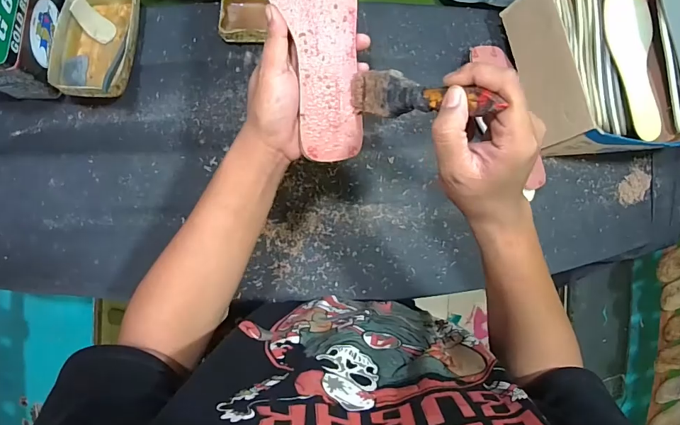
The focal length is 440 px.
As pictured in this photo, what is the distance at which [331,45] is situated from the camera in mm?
377

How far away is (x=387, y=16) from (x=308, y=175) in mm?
290

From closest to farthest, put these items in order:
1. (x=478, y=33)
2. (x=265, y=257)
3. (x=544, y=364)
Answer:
1. (x=544, y=364)
2. (x=265, y=257)
3. (x=478, y=33)

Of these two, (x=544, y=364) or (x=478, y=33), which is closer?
(x=544, y=364)

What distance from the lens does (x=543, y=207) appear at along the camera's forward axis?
2.263ft

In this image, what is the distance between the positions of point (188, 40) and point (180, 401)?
0.53 m

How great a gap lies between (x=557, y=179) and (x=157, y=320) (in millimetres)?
647

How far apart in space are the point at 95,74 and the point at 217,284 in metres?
0.43

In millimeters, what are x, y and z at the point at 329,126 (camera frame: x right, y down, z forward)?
(-9, -78, 393)

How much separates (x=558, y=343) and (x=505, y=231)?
145 mm

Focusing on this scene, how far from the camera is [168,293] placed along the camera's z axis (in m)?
0.38

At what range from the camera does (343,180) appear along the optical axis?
63.7cm

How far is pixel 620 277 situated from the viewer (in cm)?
101.9

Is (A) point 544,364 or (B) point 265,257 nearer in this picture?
(A) point 544,364

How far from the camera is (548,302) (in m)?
0.36

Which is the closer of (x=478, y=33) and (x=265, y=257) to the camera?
(x=265, y=257)

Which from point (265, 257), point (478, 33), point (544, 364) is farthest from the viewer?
point (478, 33)

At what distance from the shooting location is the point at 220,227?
15.24 inches

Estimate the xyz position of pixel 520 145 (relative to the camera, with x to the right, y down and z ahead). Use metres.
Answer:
(0.120, -0.040, 0.269)

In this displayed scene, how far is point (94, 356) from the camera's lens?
0.34m

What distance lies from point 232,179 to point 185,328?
0.488 ft

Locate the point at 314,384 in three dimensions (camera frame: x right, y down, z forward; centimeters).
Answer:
(-1.5, 12.3, 29.5)

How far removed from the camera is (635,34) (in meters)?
0.52
